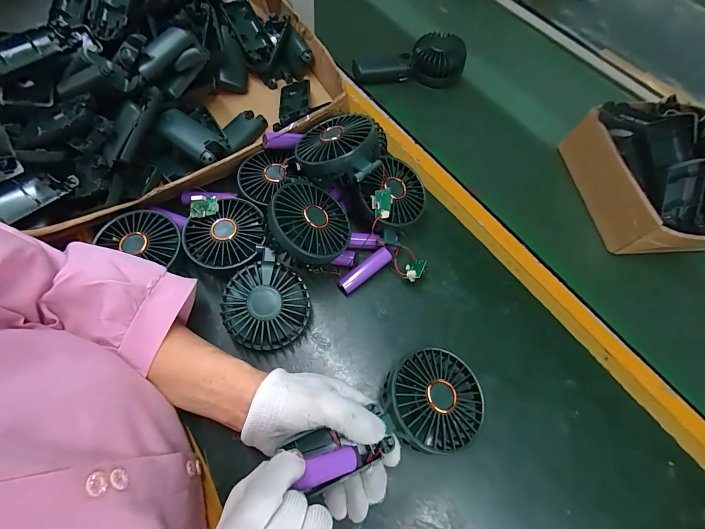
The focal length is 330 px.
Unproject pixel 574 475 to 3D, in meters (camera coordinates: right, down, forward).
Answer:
(0.207, 0.197, 0.304)

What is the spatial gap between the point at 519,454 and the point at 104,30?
2.142 ft

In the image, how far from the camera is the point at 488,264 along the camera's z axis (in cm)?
39.2

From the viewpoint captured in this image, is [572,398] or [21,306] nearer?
[21,306]

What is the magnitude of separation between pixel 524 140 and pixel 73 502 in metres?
0.614

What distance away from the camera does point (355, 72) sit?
0.524 meters

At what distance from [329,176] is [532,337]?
0.278 metres

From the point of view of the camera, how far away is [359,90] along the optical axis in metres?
0.521

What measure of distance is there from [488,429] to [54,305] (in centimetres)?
39.8

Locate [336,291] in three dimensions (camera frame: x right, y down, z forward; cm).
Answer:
(-1.8, 3.1, 37.5)

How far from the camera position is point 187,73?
40.8 centimetres

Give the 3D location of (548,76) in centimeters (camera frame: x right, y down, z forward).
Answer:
(39.0, -37.3, 64.8)

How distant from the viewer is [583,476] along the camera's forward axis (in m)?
0.304

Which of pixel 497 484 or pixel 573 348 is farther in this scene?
pixel 573 348

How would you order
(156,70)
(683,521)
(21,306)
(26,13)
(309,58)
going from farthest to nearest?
(26,13)
(309,58)
(156,70)
(683,521)
(21,306)

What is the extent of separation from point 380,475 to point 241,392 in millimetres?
132

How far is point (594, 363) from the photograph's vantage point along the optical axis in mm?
347

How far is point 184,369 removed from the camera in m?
0.278

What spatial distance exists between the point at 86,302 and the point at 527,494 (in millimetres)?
413

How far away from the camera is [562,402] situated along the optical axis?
32.9cm

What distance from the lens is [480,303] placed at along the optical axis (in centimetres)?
37.1

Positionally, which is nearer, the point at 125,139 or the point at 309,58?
the point at 125,139

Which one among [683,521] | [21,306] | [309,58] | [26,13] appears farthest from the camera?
[26,13]
